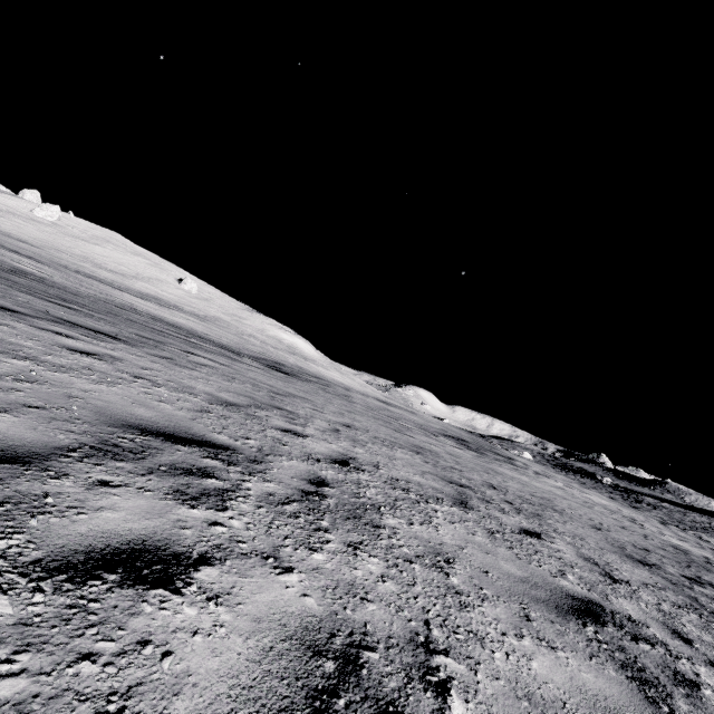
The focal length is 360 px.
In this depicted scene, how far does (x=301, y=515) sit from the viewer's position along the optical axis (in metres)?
2.84

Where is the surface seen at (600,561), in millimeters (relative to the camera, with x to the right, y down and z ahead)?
(3934, 3304, 5762)

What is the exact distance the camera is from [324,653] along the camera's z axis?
1563 mm

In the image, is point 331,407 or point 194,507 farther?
point 331,407

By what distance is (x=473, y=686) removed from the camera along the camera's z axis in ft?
5.72

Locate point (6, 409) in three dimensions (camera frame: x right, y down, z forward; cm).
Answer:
(-250, 38, 254)

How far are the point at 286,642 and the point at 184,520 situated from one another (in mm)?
956

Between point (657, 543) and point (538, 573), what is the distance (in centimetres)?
1292

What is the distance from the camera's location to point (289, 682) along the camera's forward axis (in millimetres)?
1356

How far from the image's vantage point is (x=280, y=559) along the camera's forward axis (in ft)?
6.98

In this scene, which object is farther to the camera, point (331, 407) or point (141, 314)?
point (141, 314)

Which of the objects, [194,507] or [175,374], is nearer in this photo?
[194,507]

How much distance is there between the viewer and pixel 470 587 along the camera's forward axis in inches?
111

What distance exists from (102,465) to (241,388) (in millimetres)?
5819

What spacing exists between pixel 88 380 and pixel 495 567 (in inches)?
187

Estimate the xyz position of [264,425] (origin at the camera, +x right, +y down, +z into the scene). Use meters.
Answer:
(-1.40, 1.04, 5.43)

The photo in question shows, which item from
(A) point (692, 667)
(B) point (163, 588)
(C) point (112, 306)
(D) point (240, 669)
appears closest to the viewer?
(D) point (240, 669)

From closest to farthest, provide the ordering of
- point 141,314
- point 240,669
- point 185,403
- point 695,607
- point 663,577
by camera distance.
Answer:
point 240,669
point 185,403
point 695,607
point 663,577
point 141,314

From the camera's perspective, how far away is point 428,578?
268 centimetres

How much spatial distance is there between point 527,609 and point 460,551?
2.50 feet

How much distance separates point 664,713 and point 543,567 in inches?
79.1

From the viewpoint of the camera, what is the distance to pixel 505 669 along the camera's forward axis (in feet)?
6.49

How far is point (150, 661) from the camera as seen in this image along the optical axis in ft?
4.00
